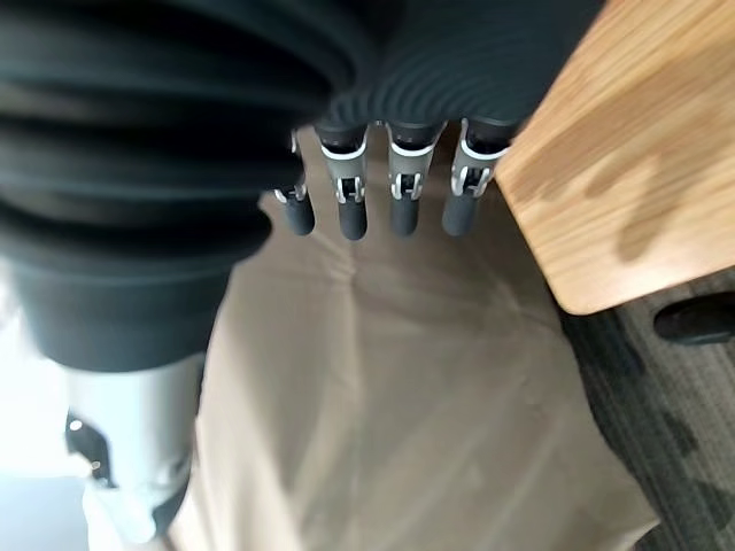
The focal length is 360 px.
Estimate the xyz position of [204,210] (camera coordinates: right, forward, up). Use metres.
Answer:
(-0.024, 0.060, 0.014)

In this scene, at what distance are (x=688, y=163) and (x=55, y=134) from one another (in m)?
0.272

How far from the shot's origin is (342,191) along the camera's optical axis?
0.511 feet

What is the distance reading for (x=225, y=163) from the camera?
2.17 inches

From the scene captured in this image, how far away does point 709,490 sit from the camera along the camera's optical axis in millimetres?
612

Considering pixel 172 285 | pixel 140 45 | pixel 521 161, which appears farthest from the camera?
pixel 521 161

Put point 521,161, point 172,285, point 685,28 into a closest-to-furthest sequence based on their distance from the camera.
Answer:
point 172,285 < point 685,28 < point 521,161

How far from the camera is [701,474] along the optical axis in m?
0.617

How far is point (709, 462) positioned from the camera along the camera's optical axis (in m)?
0.605

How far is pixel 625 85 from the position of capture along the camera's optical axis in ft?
0.672

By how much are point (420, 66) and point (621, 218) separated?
22.7 cm

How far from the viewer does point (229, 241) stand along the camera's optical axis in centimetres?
6.4

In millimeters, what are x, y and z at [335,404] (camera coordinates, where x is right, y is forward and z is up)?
(-11, 279, -86)

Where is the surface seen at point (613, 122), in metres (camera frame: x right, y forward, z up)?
(0.156, 0.215, 0.101)

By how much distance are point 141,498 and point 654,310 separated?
0.779 meters

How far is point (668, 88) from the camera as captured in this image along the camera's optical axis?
0.629 ft

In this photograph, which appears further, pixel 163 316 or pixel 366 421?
pixel 366 421

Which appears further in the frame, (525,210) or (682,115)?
(525,210)

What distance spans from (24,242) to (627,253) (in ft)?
0.941

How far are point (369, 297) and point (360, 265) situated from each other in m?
0.032

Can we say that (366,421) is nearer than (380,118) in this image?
No

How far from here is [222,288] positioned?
0.078 metres

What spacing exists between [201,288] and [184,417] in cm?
4.4
